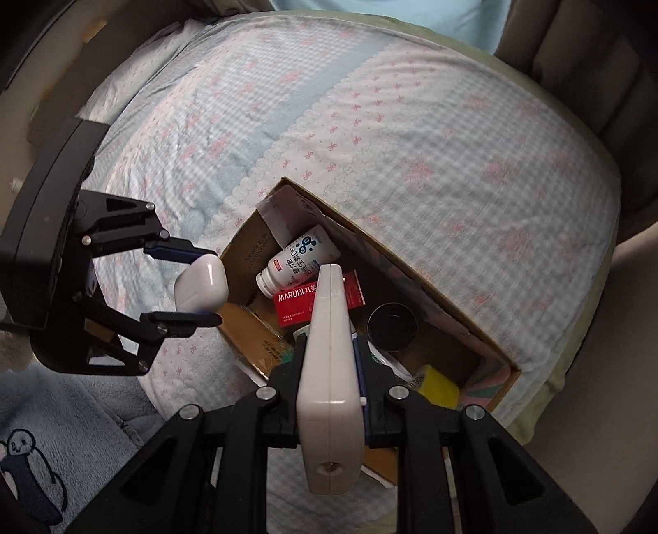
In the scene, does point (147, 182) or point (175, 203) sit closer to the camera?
point (175, 203)

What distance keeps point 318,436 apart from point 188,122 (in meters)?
0.682

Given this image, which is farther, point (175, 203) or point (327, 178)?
point (175, 203)

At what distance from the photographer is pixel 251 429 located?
0.058 m

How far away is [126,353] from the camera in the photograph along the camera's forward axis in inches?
4.19

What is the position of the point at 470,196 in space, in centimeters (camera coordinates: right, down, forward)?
(19.2, -11.6, 29.3)

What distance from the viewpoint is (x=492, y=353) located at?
0.673 feet

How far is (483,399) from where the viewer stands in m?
0.193

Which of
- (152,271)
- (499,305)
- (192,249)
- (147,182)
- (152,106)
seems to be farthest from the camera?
(152,106)

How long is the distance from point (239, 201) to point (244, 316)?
0.197 meters

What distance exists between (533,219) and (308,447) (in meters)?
0.385

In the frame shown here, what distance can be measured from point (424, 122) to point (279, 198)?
266 mm

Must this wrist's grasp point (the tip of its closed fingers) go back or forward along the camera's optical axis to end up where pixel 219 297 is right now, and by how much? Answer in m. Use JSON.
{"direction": "forward", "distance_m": 0.034}

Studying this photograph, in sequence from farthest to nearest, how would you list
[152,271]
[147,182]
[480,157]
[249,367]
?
[147,182]
[152,271]
[480,157]
[249,367]

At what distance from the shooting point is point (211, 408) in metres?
0.343

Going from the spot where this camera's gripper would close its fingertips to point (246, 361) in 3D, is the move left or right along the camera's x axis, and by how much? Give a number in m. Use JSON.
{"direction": "left", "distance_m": 0.087}

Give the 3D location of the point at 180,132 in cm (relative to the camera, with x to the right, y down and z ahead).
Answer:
(-36.6, -36.4, 45.9)

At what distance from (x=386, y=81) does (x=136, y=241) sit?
18.25 inches

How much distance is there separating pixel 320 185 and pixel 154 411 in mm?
529

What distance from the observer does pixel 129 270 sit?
17.09 inches

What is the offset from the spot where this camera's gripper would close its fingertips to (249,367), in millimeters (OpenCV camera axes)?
(-85, 55, 117)

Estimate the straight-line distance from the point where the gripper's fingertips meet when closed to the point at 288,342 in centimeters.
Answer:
21.7

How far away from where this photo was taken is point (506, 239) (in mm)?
275

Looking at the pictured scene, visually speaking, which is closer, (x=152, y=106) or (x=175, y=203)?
(x=175, y=203)

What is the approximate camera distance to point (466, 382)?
0.261 metres

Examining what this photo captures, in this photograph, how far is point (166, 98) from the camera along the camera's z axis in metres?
0.518

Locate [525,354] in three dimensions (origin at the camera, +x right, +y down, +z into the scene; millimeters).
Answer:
(256, 96, 247)
